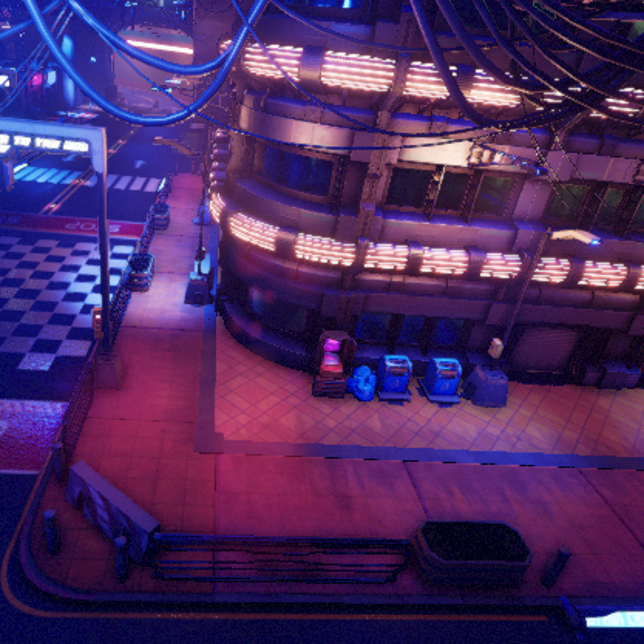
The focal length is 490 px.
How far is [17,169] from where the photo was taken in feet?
106

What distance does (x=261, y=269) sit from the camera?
1589 cm

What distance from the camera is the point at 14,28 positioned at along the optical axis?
8.61m

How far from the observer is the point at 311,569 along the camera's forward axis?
9.94m

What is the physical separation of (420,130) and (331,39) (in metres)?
3.41

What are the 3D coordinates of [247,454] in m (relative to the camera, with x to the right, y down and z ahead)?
(-1.98, 3.42, 12.74)

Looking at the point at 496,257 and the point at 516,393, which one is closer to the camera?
the point at 496,257

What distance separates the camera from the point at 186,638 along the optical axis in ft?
28.8

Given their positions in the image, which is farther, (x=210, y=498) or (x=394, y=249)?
(x=394, y=249)

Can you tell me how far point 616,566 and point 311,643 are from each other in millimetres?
7316

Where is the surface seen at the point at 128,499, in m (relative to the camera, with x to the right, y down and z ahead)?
(-3.97, 3.62, 9.74)

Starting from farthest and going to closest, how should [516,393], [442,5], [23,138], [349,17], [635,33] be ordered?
[516,393], [635,33], [349,17], [23,138], [442,5]

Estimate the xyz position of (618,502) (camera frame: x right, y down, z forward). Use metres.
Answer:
(7.48, 4.62, 14.04)

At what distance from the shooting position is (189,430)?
515 inches

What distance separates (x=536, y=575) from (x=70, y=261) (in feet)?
67.1

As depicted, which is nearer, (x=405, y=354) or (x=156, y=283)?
(x=405, y=354)

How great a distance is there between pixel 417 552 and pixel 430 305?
307 inches

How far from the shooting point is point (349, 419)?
14847 mm

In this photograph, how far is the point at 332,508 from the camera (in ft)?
38.8

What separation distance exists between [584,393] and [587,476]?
469 centimetres

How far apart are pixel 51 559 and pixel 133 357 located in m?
7.22

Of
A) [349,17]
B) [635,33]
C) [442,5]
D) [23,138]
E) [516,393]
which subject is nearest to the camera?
[442,5]

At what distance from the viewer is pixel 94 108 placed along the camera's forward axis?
204 ft
